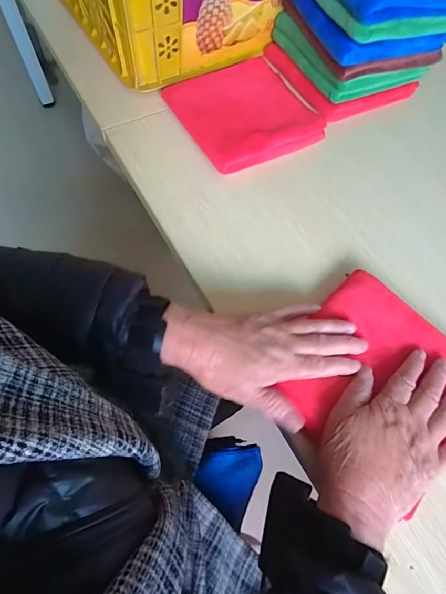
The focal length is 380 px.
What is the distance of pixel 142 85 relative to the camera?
0.546 m

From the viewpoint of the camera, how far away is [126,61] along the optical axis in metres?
0.521

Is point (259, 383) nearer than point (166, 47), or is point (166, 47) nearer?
point (259, 383)

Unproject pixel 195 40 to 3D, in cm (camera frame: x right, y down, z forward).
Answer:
(-3.9, -37.0, 53.6)

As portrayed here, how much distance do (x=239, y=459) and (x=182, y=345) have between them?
1.128 ft

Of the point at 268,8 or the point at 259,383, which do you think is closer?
the point at 259,383

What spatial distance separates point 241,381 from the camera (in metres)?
0.313

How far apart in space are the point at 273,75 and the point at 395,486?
549 millimetres

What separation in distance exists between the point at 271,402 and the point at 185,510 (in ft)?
0.566

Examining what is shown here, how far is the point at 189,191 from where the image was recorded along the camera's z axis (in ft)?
1.553

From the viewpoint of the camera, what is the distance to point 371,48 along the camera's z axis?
0.460 metres

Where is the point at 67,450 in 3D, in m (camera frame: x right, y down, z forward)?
(-0.065, 0.064, 0.159)

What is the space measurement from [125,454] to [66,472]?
0.028 metres

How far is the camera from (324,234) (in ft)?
1.605

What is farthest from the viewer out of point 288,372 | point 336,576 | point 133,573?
point 288,372

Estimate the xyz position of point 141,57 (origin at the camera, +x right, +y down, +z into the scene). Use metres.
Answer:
(-0.114, -0.333, 0.518)

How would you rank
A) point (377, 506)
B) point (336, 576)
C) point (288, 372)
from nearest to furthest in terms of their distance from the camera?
point (336, 576)
point (377, 506)
point (288, 372)

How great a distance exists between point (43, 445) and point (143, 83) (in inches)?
21.41

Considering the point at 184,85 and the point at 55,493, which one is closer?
the point at 55,493

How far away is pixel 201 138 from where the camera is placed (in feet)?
1.589

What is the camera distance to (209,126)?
49.7cm

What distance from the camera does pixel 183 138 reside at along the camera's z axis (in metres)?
0.475

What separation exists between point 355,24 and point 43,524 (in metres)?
0.545
